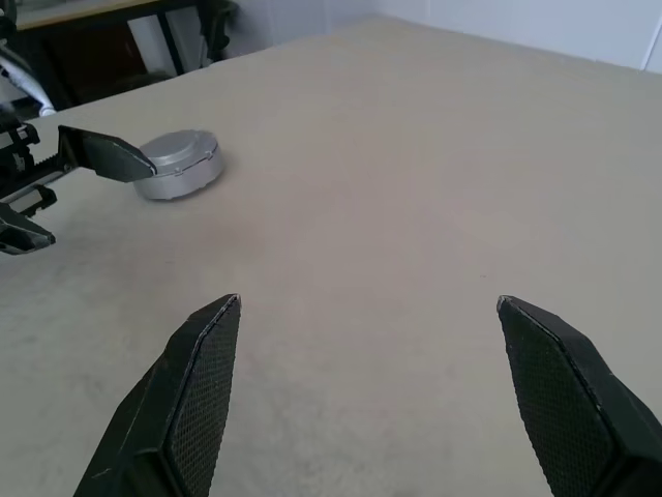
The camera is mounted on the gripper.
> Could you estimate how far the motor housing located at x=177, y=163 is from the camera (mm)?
The distance between the lens and the motor housing located at x=177, y=163 is 346 millimeters.
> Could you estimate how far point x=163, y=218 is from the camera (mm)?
The distance between the lens and point x=163, y=218 is 347 millimeters.
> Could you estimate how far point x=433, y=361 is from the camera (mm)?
The distance between the lens and point x=433, y=361 is 207 millimeters.
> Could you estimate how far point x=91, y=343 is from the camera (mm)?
The distance between the lens and point x=91, y=343 is 249 millimeters.
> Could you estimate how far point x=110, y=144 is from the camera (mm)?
The distance between the lens and point x=110, y=144 is 234 millimeters.
